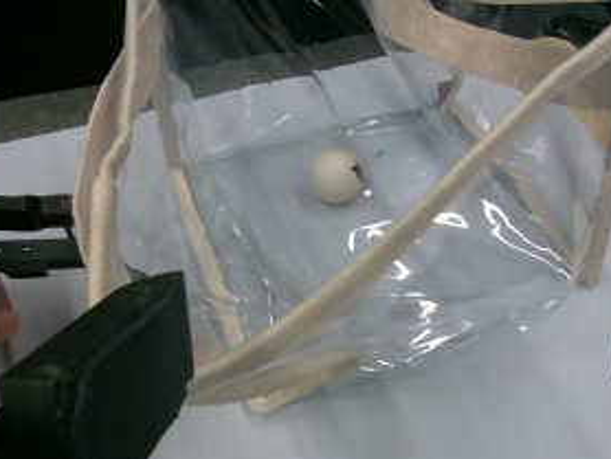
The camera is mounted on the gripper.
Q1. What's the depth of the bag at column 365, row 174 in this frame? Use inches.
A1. Around 14.9 in.

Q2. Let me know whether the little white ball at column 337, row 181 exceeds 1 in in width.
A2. Yes.

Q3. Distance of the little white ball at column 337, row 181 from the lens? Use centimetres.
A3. Around 36.4 cm.

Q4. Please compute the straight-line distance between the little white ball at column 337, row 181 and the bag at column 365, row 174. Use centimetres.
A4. Around 2.7 cm.

